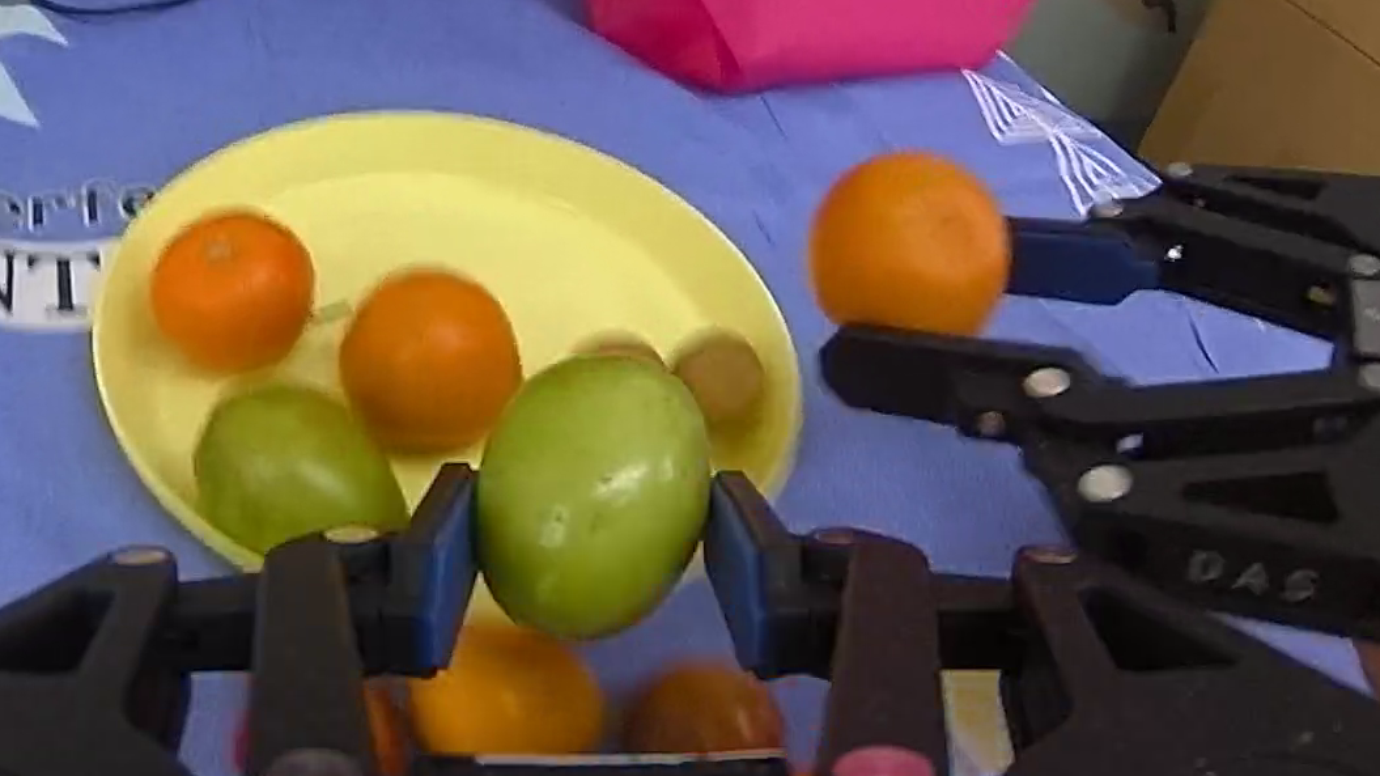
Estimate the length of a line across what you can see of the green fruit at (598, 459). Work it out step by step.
Real size ≈ 4.6 cm
Endpoints: (565, 642), (619, 345)
Size in the image = √((619 − 565)² + (642 − 345)²) = 302 px
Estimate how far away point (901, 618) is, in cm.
8.4
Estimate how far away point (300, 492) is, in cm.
18.2
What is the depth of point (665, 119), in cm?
38.7
